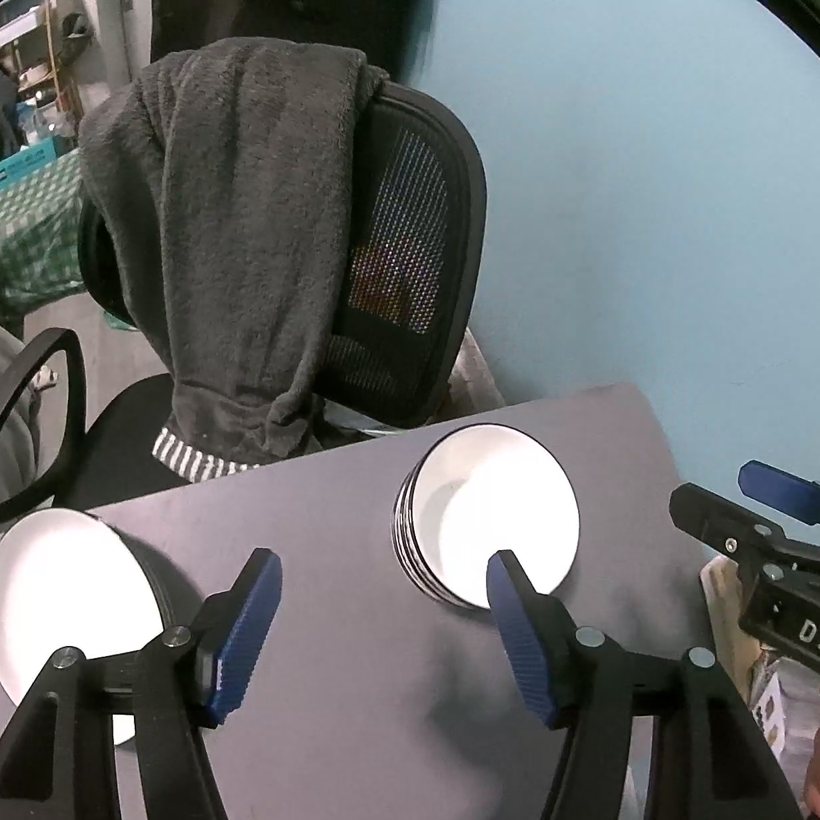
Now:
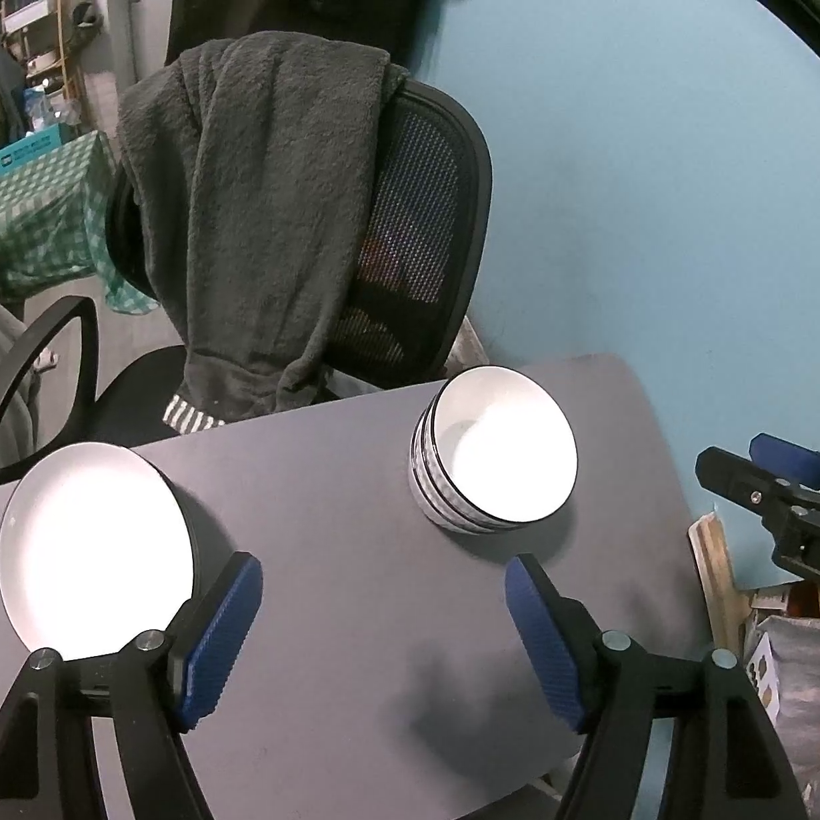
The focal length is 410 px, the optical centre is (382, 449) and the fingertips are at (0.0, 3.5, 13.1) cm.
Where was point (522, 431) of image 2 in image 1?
[518, 485]
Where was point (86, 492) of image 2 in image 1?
[59, 555]
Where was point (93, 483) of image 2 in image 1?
[65, 547]
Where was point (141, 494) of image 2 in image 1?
[112, 560]
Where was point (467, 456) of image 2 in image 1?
[458, 515]
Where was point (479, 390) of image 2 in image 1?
[469, 448]
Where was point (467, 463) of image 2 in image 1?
[458, 523]
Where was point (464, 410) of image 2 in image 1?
[454, 469]
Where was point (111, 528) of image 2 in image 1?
[87, 591]
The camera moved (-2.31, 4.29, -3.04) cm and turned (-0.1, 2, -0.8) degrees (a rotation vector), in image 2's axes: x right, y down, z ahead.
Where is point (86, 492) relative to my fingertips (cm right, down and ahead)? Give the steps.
Same point in image 1: (59, 555)
Lens distortion: too large to triangulate
Depth ≈ 25.0 cm
Right of the camera ≈ -22.4 cm
Down from the camera ≈ 3.2 cm
Offset = (right, down, depth) − fingertips = (-22.4, 3.2, 25.0) − (0.0, 3.5, 13.1) = (-22.4, -0.3, 11.9) cm
Between the fingers? no
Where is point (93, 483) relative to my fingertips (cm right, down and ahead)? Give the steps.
Same point in image 1: (65, 547)
Lens distortion: too large to triangulate
Depth ≈ 25.1 cm
Right of the camera ≈ -21.6 cm
Down from the camera ≈ 2.5 cm
Offset = (right, down, depth) − fingertips = (-21.6, 2.5, 25.1) − (0.0, 3.5, 13.1) = (-21.6, -1.0, 12.0) cm
Between the fingers? no
